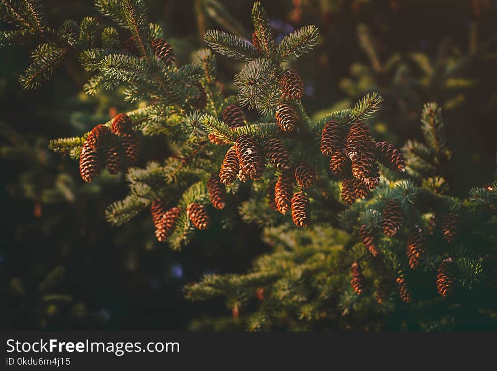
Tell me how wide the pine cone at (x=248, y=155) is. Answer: 0.021 meters
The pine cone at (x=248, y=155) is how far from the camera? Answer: 0.554 meters
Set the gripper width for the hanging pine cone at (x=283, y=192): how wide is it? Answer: 0.018 meters
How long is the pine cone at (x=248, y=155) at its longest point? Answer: 0.043 meters
